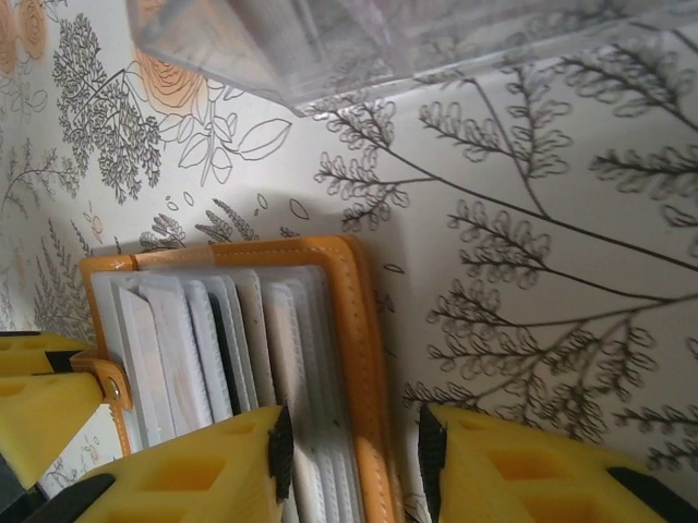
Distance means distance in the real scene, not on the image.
how far between the spot at pixel x=402, y=352 and the spot at pixel x=134, y=224
Roughly is fine. -> 0.12 m.
whether the spot at pixel x=134, y=224 is farther from the viewer than the spot at pixel x=390, y=280 -> Yes.
distance from camera to the spot at pixel x=360, y=374? Roughly is fine. -> 0.09 m.
If I drew a straight line from the spot at pixel x=392, y=269 to the spot at pixel x=657, y=434, how long would it be? Roughly is fine. -> 0.05 m.
